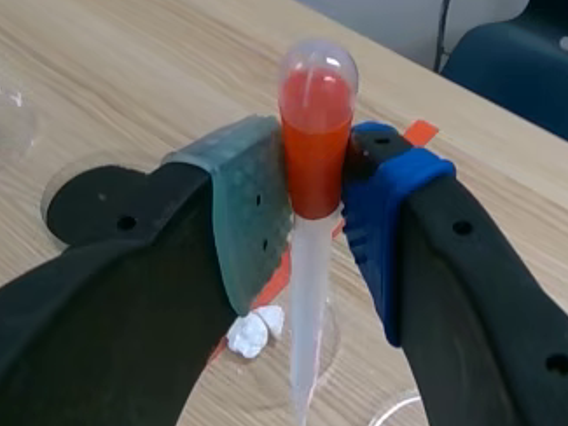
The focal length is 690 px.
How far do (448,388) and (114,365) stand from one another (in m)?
0.04

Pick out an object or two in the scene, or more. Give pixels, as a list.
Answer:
- clear plastic pipette (308, 318)

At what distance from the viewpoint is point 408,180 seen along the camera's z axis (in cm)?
9.1

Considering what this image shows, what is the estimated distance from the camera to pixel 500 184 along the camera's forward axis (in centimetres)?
50.3

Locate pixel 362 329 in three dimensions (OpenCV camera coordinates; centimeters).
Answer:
(4.8, 6.9, 41.9)

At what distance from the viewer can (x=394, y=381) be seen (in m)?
0.40

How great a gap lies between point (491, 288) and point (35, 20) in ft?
1.94

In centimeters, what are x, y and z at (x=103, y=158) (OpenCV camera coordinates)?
(-12.3, -3.9, 49.4)

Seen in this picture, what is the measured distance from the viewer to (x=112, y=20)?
0.59 m

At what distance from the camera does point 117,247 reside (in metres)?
0.08

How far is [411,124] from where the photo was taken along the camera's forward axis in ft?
1.76

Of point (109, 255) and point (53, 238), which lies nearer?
point (109, 255)

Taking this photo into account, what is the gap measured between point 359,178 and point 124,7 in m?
0.56

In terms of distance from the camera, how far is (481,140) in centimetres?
53.2

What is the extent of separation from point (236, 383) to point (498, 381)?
13.57 inches

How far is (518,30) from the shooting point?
3.644 ft

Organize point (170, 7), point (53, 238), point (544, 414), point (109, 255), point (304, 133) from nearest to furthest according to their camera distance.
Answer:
point (544, 414) → point (109, 255) → point (304, 133) → point (53, 238) → point (170, 7)

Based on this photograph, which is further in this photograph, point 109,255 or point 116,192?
point 116,192
